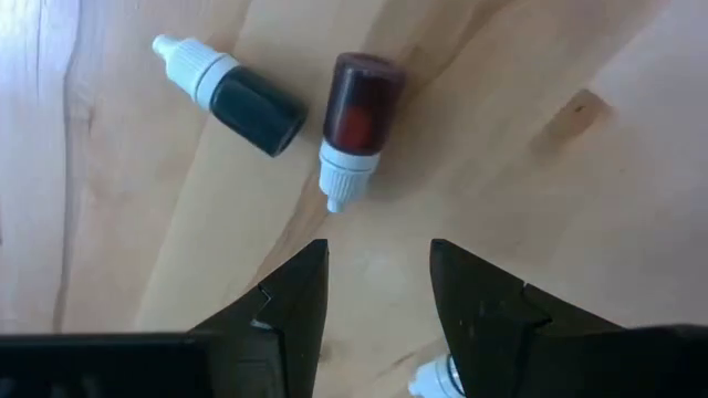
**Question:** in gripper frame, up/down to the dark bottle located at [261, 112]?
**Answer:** 4.2 centimeters up

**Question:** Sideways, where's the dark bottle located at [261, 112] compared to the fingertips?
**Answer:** 3.7 centimeters left

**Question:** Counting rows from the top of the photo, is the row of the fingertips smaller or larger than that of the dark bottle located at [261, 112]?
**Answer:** larger

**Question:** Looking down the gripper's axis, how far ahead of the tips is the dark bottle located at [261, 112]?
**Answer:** 1.1 centimeters

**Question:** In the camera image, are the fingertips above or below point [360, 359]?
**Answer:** above

